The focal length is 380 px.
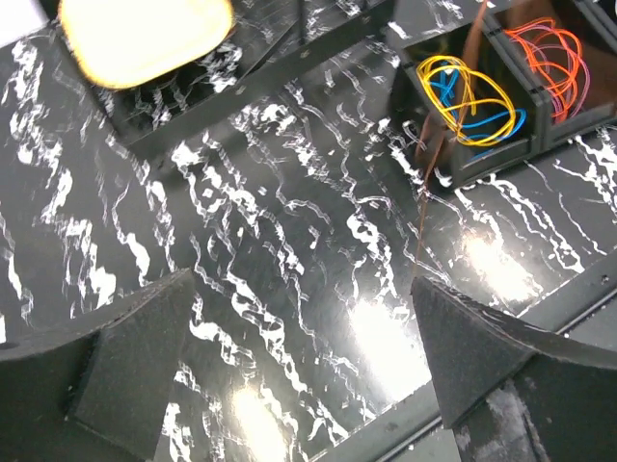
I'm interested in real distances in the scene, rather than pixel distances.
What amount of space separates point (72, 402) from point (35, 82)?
0.63 m

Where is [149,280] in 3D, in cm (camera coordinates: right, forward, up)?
(-19.0, 44.5, -5.5)

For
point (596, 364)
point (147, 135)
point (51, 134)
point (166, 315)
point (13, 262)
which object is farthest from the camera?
point (51, 134)

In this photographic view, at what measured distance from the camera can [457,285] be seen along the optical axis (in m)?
0.44

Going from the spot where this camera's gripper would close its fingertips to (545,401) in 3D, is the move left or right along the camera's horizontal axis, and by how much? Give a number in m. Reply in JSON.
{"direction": "right", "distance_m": 0.047}

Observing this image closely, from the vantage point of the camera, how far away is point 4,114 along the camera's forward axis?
0.52 metres

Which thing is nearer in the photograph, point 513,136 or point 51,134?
point 513,136

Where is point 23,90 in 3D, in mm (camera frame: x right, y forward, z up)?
(-406, 527, 204)

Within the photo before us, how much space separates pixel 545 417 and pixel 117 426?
0.09 meters

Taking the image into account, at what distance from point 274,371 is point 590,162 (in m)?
0.47

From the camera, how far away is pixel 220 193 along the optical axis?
1.558 feet

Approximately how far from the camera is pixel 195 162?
48.8cm

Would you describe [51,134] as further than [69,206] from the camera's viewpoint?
Yes

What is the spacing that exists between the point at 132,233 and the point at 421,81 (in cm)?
38.9

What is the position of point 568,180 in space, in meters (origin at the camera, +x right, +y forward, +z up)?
(0.327, 0.470, 0.069)

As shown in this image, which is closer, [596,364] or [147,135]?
[596,364]

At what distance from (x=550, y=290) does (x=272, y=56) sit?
18.63 inches

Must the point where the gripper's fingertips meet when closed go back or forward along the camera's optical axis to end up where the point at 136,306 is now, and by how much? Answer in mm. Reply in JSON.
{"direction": "back", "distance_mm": 48}

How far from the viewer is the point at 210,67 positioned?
20.88 inches

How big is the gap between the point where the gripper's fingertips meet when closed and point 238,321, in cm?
30.2

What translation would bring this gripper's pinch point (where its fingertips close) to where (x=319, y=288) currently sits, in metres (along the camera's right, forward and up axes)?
(0.013, 0.289, -0.043)

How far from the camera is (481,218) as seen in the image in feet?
1.50

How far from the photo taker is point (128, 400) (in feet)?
0.30

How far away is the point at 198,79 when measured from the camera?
1.722 ft

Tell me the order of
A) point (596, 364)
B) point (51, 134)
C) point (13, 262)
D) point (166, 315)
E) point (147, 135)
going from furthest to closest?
point (51, 134) → point (13, 262) → point (147, 135) → point (166, 315) → point (596, 364)

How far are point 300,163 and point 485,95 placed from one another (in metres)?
0.26

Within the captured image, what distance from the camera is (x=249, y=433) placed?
396 mm
